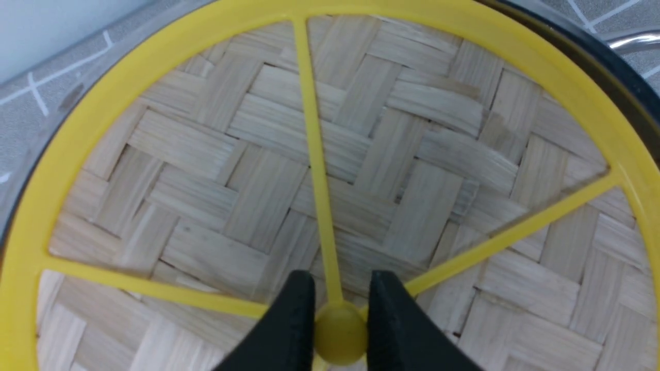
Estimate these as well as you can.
Distance of the surface at 540,171 from the lens? Report lengths in cm. Answer: roughly 13.4 centimeters
Please compute the straight-line distance between the surface at 540,171 and the surface at 535,157. Report lengths in cm. Answer: roughly 0.4 centimeters
What distance is the surface at 346,22 from the camera at? Report lengths in cm. Answer: roughly 14.0 centimeters
For the log: distance between the surface at 184,87 and the surface at 417,310? Report lengths in cm. Answer: roughly 9.4 centimeters
